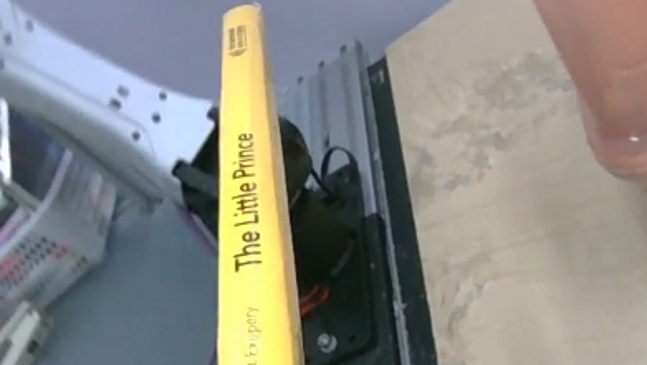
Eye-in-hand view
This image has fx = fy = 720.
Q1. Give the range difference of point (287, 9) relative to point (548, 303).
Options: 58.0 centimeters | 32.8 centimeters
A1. 32.8 centimeters

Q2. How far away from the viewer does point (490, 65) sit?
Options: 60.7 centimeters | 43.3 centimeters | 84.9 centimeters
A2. 60.7 centimeters

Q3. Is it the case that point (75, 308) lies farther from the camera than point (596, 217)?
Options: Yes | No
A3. Yes

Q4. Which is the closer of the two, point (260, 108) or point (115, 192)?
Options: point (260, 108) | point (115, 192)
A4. point (260, 108)

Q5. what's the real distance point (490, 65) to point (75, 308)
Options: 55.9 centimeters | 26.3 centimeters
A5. 55.9 centimeters

